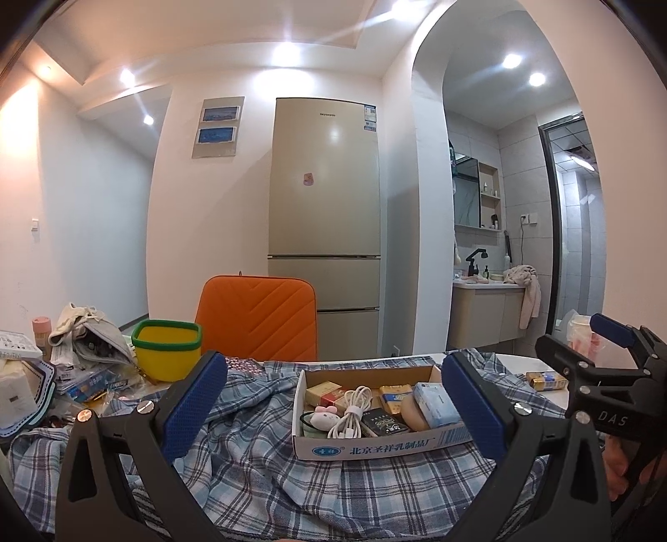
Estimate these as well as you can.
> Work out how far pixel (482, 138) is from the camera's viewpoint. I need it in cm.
Around 182.4 cm.
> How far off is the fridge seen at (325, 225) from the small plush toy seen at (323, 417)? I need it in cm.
Around 94.3 cm.
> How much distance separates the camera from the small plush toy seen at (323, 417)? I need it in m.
Around 0.281 m.
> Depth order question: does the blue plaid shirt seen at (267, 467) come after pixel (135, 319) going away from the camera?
No.
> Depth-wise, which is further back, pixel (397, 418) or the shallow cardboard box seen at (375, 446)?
Pixel (397, 418).
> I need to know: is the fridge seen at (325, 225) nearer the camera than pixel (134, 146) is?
Yes.
